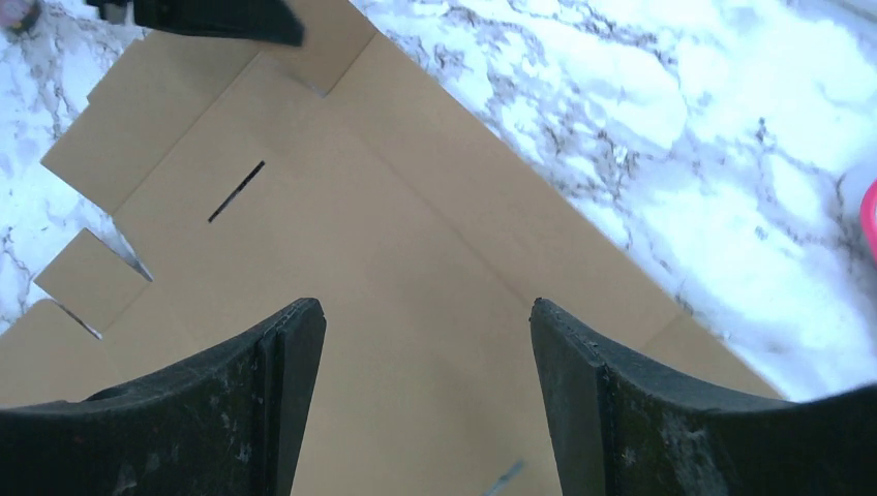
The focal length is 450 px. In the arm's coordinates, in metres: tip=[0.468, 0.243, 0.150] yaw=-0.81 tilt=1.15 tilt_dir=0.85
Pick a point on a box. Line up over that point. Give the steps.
Box: pixel (294, 173)
Where the gripper would land: (472, 336)
Offset right in the image ≈ -0.119 m
Offset up in the image ≈ 0.112 m
Image right, in the arm's axes = (cos(yaw), sin(yaw)) = (cos(-0.81), sin(-0.81)) = (0.689, -0.724)
Image up, in the arm's axes = (-sin(yaw), cos(yaw)) = (0.724, 0.689)
Move = offset right × image right + offset up × image up = -0.119 × (0.689, -0.724) + 0.112 × (0.724, 0.689) = (-0.001, 0.163) m
Target = tip + move = (0.468, 0.243) + (-0.001, 0.163) = (0.467, 0.406) m
Length of the move = √((-0.001)² + 0.163²) = 0.163 m
Already lined up (within 0.02 m)? 0.163 ≥ 0.02, so no
